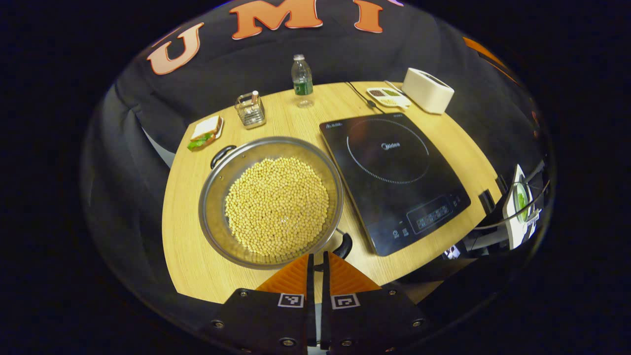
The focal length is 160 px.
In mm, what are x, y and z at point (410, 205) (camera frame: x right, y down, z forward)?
(164, 50, 233)

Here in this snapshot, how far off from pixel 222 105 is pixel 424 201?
919mm

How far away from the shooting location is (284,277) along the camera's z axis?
3.53 inches

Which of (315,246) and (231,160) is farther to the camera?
(231,160)

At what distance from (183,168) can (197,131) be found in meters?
0.159

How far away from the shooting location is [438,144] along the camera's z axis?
36.4cm

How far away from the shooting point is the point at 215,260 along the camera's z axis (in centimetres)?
25.0

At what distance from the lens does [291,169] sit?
12.50 inches

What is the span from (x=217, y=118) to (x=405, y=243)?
690 mm

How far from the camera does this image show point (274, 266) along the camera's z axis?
7.50 inches

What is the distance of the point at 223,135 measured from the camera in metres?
0.473

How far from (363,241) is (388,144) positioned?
0.757ft

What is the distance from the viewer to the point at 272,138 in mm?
299

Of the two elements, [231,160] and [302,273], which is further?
[231,160]

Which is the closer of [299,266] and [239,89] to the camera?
[299,266]

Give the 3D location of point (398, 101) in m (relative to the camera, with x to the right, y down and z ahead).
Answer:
(0.311, -0.330, 0.463)

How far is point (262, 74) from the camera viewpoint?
542 millimetres

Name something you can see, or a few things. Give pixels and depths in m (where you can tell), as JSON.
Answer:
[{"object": "small wire basket", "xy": [250, 110]}, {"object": "sandwich", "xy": [205, 133], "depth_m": 0.422}, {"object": "white toaster", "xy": [428, 90], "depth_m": 0.370}, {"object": "induction cooktop", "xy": [394, 179], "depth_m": 0.262}, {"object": "pot", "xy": [270, 202], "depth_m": 0.289}, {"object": "water bottle", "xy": [302, 81]}]
